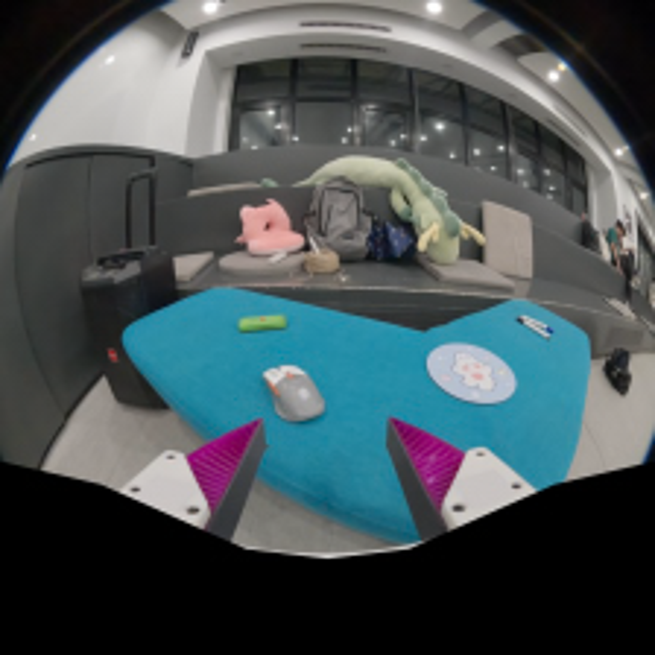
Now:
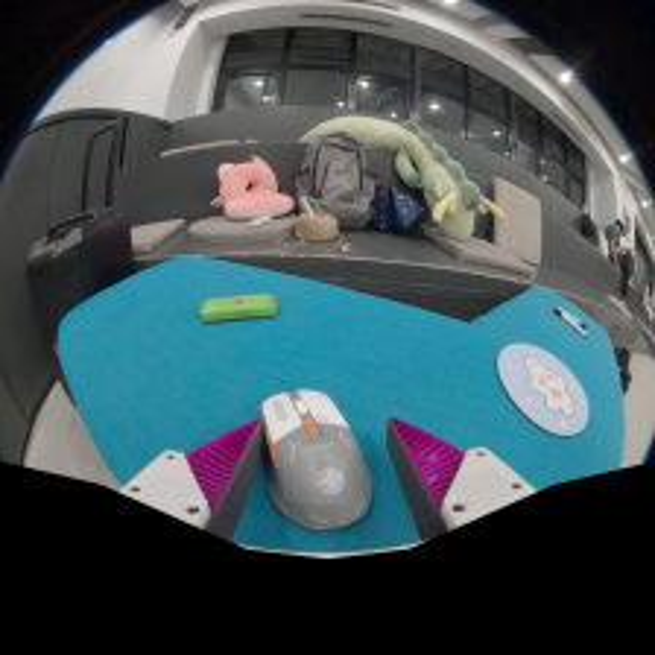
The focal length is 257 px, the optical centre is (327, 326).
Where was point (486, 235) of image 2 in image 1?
[478, 256]
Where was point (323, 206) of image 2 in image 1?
[327, 243]
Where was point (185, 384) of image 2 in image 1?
[231, 362]
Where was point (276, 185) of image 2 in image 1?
[289, 225]
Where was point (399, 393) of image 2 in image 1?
[350, 368]
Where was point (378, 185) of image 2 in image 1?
[375, 221]
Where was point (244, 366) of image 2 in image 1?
[264, 354]
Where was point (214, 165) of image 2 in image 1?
[237, 206]
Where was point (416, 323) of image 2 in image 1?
[377, 331]
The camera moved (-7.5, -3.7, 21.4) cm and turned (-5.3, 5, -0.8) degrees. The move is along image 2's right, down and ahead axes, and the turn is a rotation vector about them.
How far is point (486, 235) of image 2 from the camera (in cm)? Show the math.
Match in image 1: (478, 256)
Lens distortion: too large to triangulate
Depth ~ 123.7 cm
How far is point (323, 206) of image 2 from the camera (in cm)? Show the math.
Match in image 1: (327, 243)
Lens distortion: too large to triangulate
Depth ~ 89.9 cm
